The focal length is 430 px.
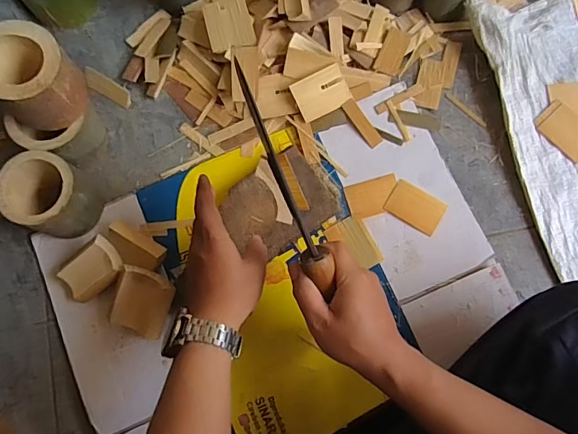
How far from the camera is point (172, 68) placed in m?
0.63

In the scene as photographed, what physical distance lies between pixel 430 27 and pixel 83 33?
0.50 meters

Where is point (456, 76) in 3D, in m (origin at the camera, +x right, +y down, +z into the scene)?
(0.239, -0.200, 0.605)

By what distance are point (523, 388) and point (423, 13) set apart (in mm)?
512

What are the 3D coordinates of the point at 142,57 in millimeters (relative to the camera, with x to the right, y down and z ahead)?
(-202, -222, 628)

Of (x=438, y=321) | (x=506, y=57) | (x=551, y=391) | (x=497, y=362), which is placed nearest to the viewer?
(x=551, y=391)

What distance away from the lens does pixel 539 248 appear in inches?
21.23

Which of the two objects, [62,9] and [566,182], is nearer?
[566,182]

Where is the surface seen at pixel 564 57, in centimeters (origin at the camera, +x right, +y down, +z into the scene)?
(39.1, -22.5, 59.2)

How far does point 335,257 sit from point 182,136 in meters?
0.32

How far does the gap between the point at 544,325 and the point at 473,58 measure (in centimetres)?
40.6

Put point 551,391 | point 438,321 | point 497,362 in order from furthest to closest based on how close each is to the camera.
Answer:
point 438,321 → point 497,362 → point 551,391

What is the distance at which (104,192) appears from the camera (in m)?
0.59

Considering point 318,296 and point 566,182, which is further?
point 566,182

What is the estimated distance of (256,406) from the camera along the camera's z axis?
1.716 ft

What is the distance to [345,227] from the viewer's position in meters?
0.56

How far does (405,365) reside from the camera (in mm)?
366

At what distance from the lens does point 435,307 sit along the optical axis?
0.53m

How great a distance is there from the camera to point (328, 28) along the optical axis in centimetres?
58.5

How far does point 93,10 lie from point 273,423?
63.1 centimetres

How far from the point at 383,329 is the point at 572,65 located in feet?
1.61

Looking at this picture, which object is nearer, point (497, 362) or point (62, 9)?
point (497, 362)

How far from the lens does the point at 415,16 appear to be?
61.7 cm
